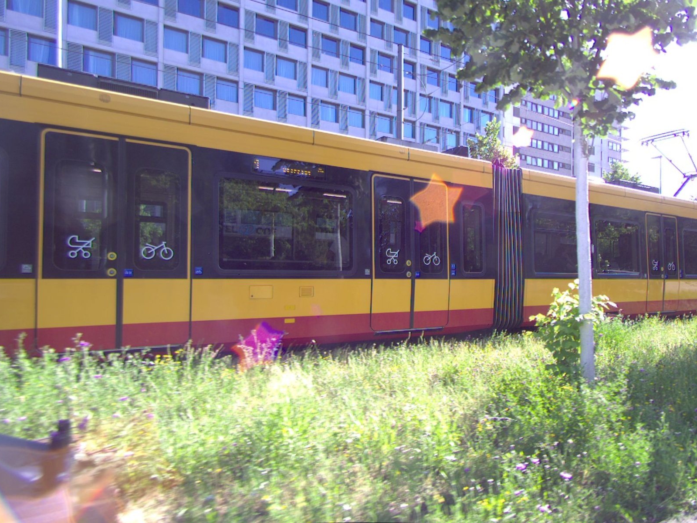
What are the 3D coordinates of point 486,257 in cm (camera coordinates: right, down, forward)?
(249, -7, 762)

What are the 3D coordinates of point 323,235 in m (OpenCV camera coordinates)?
(-0.36, -0.36, 6.18)

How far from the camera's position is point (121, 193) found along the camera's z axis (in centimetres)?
511

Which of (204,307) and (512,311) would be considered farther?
(512,311)

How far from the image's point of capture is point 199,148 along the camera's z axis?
5.51 meters

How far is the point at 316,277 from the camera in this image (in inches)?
242

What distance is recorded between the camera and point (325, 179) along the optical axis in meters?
6.30

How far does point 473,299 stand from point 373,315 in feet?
7.15

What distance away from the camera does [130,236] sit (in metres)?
5.14

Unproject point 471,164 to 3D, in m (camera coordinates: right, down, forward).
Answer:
(2.23, -1.70, 7.68)

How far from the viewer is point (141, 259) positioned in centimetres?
529

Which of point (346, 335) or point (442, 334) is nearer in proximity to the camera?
point (346, 335)

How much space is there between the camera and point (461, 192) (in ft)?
24.9

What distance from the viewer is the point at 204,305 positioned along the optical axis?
551cm

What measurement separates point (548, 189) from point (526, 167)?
73 cm

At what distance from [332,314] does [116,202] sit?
3059mm

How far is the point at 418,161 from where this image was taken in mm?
7046

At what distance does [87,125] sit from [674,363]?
8.05 m

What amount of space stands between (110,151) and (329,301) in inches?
129

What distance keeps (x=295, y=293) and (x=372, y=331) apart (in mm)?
1470

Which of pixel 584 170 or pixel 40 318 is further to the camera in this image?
pixel 40 318

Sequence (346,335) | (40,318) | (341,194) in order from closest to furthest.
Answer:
1. (40,318)
2. (346,335)
3. (341,194)

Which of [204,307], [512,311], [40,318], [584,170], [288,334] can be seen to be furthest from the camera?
[512,311]
